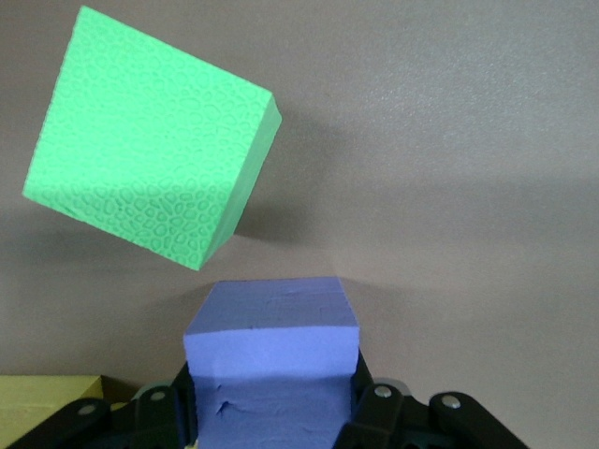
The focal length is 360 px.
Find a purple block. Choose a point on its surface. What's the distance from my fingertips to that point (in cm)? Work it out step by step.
Where the fingertips would meet: at (277, 357), depth: about 16.4 cm
Purple block: at (271, 345), depth: about 12.3 cm
Ahead = object depth - fingertip depth = 12.3 - 16.4 = -4.1 cm
Right of the fingertips: about 0.1 cm
Down from the fingertips: about -1.9 cm
Total distance = sqrt(ahead^2 + right^2 + down^2) = sqrt((-4.1)^2 + 0.1^2 + (-1.9)^2) = 4.5 cm
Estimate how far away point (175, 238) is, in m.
0.112
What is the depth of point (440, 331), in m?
0.184
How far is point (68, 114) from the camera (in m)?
0.106
